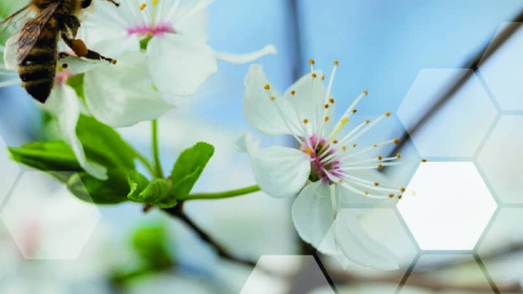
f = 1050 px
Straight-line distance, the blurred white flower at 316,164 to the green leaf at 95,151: 23 mm.
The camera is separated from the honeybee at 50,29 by 107 mm.
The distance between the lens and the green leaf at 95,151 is 106 mm.
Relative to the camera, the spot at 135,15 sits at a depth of 115 mm.
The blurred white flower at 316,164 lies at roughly 108 mm from the camera.
